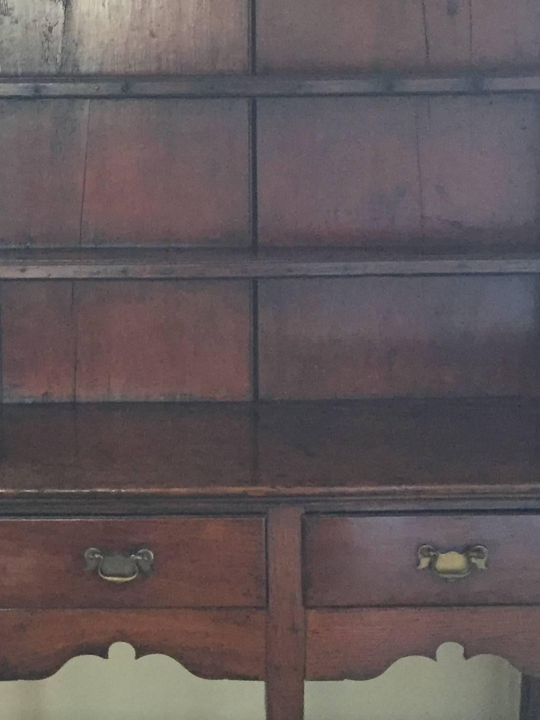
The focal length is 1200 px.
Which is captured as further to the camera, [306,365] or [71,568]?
[306,365]

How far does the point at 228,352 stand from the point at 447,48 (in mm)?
605

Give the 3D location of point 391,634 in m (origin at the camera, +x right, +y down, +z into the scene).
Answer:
(0.16, 0.38, 1.71)

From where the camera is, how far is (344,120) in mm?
1939

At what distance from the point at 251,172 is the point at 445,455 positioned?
1.80ft

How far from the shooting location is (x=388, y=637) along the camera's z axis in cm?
172

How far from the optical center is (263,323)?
1989mm

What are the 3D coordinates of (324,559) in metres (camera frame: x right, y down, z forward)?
(0.07, 0.27, 1.68)

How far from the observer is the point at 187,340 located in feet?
6.50

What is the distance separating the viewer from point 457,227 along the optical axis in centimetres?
199

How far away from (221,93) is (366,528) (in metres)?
0.66

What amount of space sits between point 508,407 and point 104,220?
0.72 meters

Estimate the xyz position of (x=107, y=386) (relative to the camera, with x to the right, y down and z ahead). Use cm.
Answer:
(-27, 4, 199)

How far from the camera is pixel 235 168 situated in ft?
6.35

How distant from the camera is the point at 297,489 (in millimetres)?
1634

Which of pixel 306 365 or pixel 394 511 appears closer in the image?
pixel 394 511

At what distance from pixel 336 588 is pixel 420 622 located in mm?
128

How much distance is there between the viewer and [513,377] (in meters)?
2.04

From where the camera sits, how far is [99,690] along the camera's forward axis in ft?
7.22

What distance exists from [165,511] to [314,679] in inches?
12.6
